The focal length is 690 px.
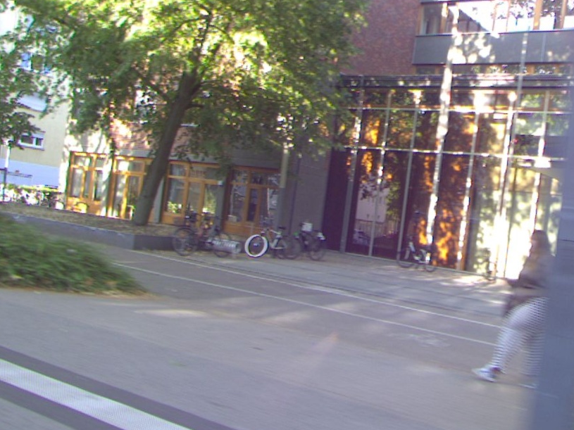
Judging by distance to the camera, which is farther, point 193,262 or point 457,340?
point 193,262

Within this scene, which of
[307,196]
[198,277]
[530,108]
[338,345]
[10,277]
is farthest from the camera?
[307,196]

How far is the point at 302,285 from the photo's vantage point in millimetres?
15181

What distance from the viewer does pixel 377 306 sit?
42.3 feet

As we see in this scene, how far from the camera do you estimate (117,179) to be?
3655 centimetres

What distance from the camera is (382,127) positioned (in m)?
33.9

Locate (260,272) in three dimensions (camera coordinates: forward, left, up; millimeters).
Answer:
(17104, 575, -1329)

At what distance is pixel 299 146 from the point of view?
2533 centimetres

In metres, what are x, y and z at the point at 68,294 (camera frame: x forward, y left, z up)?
(9.54, 2.72, -1.00)

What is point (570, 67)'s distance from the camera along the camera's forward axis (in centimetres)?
349

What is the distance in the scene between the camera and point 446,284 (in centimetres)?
1935

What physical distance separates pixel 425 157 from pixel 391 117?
8.05 ft

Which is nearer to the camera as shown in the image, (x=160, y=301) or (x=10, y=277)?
(x=10, y=277)

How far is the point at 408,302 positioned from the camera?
546 inches

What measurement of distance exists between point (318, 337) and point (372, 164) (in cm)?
2606

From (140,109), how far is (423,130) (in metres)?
11.9

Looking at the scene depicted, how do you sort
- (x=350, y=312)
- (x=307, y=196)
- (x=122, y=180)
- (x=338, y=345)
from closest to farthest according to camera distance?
(x=338, y=345)
(x=350, y=312)
(x=307, y=196)
(x=122, y=180)

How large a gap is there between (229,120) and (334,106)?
162 inches

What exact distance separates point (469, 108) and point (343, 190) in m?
7.36

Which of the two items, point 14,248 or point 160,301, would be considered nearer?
point 14,248

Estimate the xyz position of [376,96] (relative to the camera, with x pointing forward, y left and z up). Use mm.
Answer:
(30991, -4048, 5092)

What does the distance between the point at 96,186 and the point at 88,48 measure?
21459 mm

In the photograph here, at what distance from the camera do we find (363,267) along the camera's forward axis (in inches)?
887
